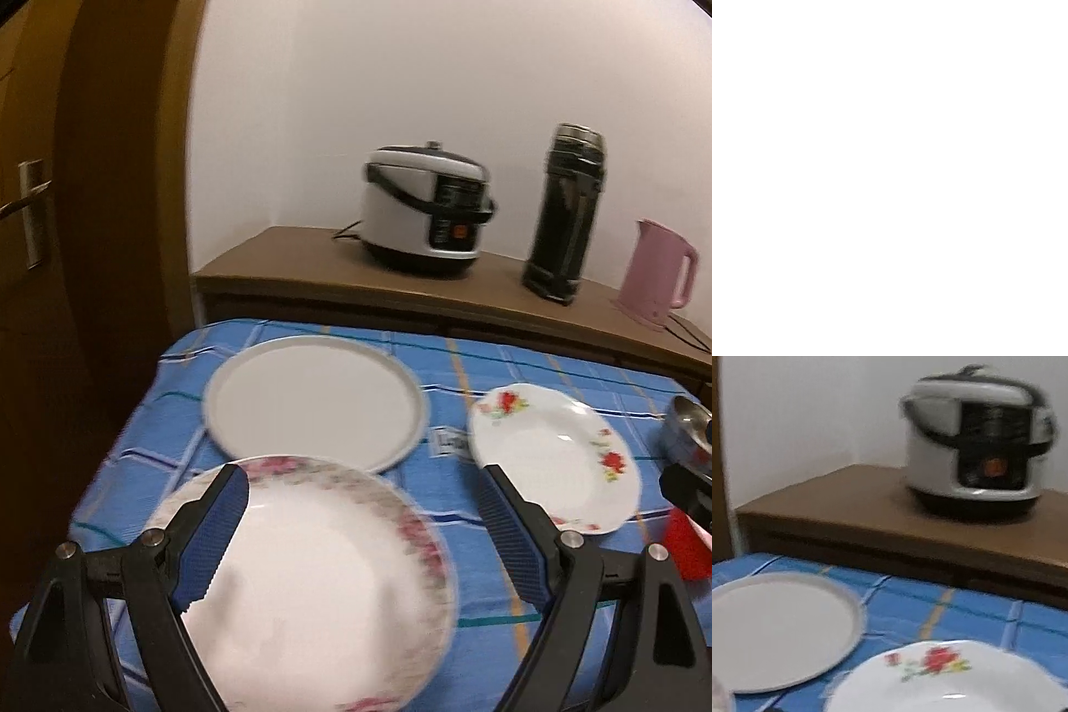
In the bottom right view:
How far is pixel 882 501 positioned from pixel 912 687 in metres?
0.38

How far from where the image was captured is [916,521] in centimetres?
53.7

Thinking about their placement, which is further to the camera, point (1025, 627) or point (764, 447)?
point (764, 447)

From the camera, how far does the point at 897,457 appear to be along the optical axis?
894 millimetres

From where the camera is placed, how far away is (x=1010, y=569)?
1.447 ft

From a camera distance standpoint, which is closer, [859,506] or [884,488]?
[859,506]

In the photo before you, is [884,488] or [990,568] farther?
[884,488]

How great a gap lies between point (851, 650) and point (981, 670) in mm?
113

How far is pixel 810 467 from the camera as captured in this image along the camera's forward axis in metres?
0.78

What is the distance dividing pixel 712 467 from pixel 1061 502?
0.59 metres

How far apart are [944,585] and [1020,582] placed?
0.10 m

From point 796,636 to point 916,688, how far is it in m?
0.14

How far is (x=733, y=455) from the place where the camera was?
0.58m

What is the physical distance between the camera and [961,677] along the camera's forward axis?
0.933 feet

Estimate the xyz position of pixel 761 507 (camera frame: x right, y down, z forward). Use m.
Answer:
(-0.204, -0.048, 0.604)

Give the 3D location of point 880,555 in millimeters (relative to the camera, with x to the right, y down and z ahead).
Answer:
(-12, 28, 513)

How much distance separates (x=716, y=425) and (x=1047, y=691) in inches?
21.08

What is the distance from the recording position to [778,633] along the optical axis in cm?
36.0

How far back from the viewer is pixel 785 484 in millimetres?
710

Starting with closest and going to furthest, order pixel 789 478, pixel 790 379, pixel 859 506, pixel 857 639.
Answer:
pixel 857 639
pixel 859 506
pixel 790 379
pixel 789 478

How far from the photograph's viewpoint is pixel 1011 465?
49.7cm

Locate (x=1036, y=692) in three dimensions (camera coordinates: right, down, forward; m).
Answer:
(0.107, 0.114, 0.255)

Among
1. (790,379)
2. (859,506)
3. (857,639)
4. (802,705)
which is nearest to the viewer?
(802,705)
